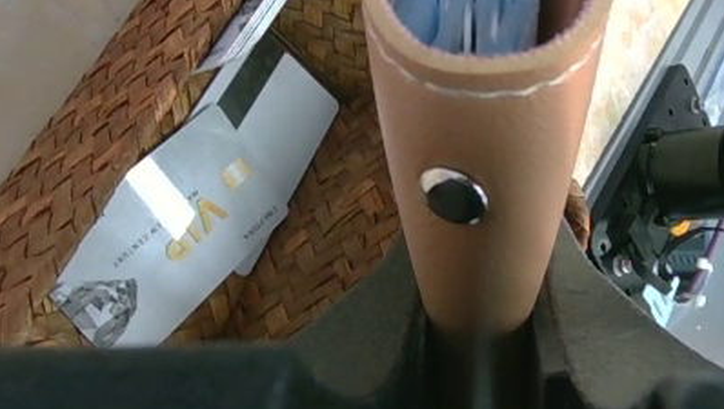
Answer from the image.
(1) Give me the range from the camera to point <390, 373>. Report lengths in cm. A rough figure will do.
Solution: 8 centimeters
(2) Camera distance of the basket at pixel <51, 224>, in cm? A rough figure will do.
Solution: 21 centimeters
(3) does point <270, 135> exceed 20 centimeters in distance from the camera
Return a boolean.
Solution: true
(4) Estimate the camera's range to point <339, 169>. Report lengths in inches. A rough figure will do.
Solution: 13 inches
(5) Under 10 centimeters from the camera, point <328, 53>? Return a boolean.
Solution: false
